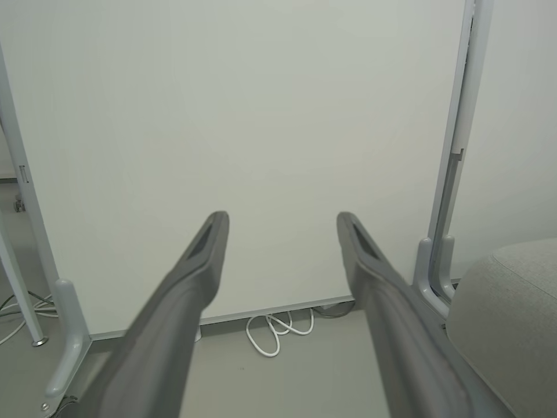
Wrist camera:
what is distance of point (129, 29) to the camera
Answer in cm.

around 52.1 centimetres

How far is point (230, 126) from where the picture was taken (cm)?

around 61.5 centimetres

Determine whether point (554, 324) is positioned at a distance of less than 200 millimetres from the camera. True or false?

false

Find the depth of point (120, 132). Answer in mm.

around 582 millimetres

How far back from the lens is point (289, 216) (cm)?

around 71.7 centimetres

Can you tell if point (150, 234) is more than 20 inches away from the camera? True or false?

true

